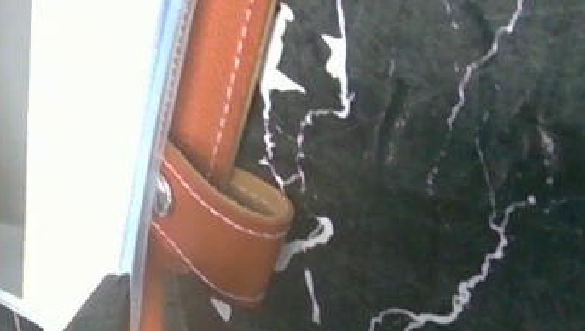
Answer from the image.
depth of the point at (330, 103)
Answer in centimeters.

13.1 centimeters.

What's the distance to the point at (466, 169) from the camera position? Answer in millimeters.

124 millimeters.

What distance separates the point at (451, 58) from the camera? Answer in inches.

4.7 inches.

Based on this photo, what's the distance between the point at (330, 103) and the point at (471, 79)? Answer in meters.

0.024 meters.

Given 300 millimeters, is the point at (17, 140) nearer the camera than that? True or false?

True.

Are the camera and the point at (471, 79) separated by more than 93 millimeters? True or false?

True.

